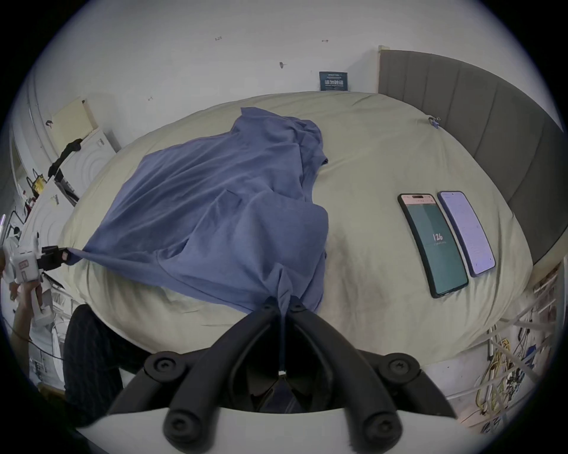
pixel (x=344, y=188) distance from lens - 24.8 centimetres.
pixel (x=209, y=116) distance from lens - 63.3 centimetres.
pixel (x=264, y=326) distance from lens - 7.5 centimetres.
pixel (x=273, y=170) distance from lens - 25.8 centimetres.
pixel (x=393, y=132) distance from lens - 32.2 centimetres.
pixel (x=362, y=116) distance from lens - 39.0 centimetres.
